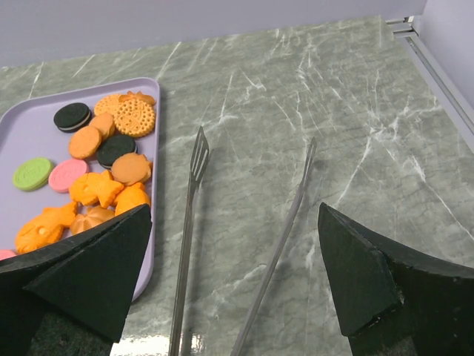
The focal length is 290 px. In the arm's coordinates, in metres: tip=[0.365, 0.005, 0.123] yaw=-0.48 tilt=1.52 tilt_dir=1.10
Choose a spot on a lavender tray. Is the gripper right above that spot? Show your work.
Lavender tray: pixel (30, 135)
Spot straight below the gripper: (255, 282)
Error right in the image ~ -0.291 m
Error up in the image ~ 0.196 m
Image right, in the arm's axes = (cos(yaw), sin(yaw)) = (cos(-0.48), sin(-0.48)) = (0.887, -0.462)
Image up, in the arm's axes = (-sin(yaw), cos(yaw)) = (0.462, 0.887)
Move = error right * image right + error up * image up = -0.291 * (0.887, -0.462) + 0.196 * (0.462, 0.887) = (-0.168, 0.308) m
New position = tip + move = (0.365, 0.005) + (-0.168, 0.308) = (0.197, 0.313) m
Length of the move = sqrt((-0.168)**2 + 0.308**2) = 0.351 m
Lined up (within 0.02 m)? 0.351 >= 0.02, so no
